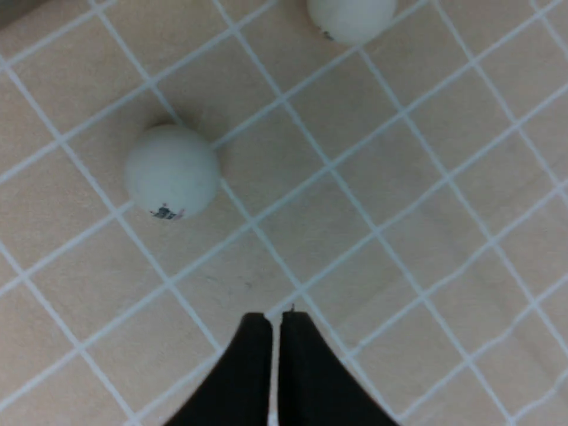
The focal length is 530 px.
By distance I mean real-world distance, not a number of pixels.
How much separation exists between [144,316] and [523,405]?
0.195 metres

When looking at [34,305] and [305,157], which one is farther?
[305,157]

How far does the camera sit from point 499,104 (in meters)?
0.281

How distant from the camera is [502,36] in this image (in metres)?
0.283

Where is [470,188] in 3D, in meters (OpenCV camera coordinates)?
(0.094, -0.012, 0.275)

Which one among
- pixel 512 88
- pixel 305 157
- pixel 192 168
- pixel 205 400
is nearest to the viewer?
pixel 205 400

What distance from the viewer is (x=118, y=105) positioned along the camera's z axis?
9.42 inches

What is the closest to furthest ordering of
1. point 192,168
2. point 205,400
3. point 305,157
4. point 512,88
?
1. point 205,400
2. point 192,168
3. point 305,157
4. point 512,88

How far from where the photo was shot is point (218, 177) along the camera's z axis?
0.726ft

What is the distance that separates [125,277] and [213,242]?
4.2 cm

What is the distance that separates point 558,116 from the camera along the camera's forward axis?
0.945ft

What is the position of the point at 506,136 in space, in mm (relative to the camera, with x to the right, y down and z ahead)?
(114, -39, 281)

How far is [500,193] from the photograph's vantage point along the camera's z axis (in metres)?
0.278

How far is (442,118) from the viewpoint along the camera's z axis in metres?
0.273

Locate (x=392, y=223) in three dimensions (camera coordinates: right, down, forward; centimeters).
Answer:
(5.3, 0.5, 26.5)

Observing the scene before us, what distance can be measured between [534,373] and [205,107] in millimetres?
212

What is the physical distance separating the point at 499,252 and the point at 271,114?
135mm

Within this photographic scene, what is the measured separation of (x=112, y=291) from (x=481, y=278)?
0.180 metres

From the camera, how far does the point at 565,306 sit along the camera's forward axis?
28.3 centimetres

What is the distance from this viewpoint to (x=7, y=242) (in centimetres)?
22.7

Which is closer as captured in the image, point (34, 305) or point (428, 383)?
point (34, 305)

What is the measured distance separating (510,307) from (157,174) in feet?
0.622

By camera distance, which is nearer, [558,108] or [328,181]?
[328,181]
